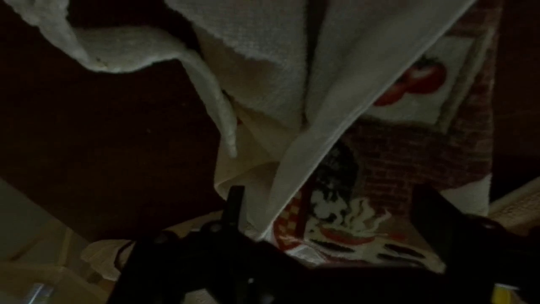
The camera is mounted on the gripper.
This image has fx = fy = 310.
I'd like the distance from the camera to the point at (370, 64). Roughly 5.1 inches.
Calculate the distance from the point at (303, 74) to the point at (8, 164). Approximately 12.3 inches.
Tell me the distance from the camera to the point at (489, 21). Estimated at 5.0 inches.
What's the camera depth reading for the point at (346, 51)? About 5.4 inches.
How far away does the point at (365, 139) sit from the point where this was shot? 7.1 inches, roughly.
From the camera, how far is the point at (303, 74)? Close to 5.9 inches.
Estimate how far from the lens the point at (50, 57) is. 8.0 inches or so.
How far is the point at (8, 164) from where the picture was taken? Close to 11.8 inches.
